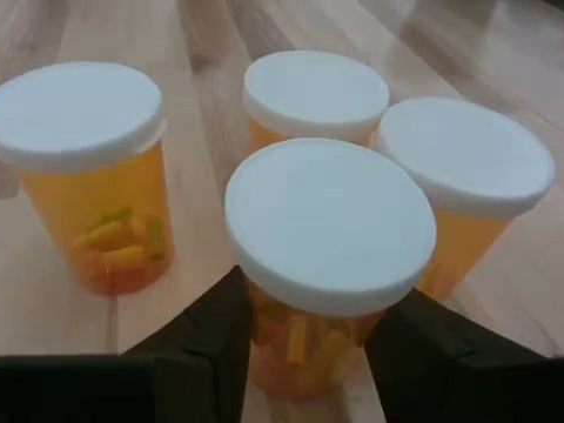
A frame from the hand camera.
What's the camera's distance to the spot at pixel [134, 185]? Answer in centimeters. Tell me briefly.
The spot at pixel [134, 185] sits about 10.5 cm away.
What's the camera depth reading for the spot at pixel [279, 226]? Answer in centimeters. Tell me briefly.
Maybe 7.4 cm.
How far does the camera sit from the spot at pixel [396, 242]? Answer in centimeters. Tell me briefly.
It's roughly 7.3 cm from the lens.
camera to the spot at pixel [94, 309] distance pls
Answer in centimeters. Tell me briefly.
I'd say 12.9 cm.
